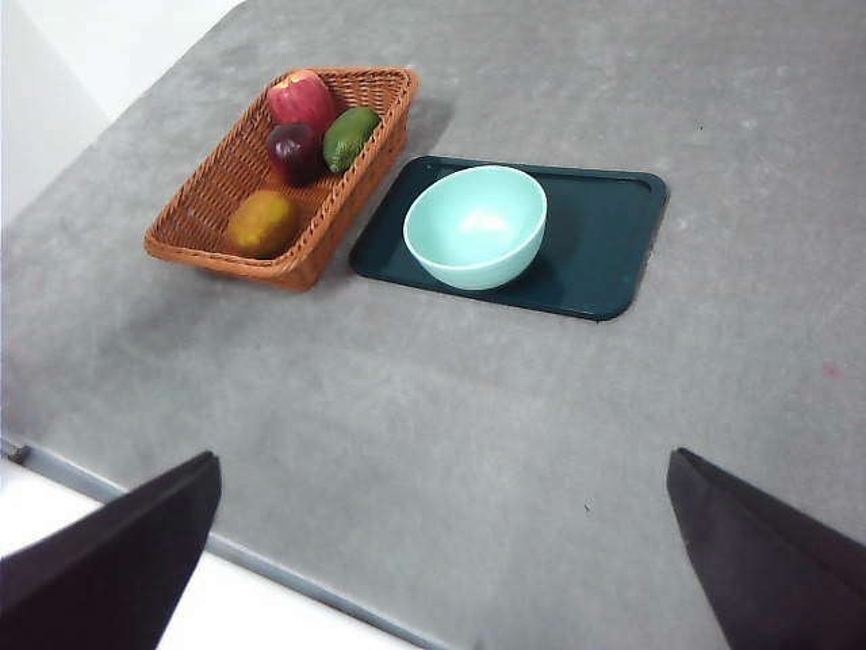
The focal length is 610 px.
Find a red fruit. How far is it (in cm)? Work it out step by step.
Pixel: (299, 98)
Opposite edges: (281, 122), (328, 90)
Span in pixels = √((328 - 281)² + (122 - 90)²) = 57 px
Physical span ≈ 6.2 cm
Depth = focal length · physical span / span in pixels = 610 · 6.2 / 57 = 66.4 cm
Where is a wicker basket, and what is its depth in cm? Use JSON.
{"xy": [187, 229], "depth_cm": 62.8}
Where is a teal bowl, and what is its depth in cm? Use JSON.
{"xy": [474, 229], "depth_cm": 55.7}
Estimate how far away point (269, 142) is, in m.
0.64
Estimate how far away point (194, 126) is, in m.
0.83
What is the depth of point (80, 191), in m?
0.80
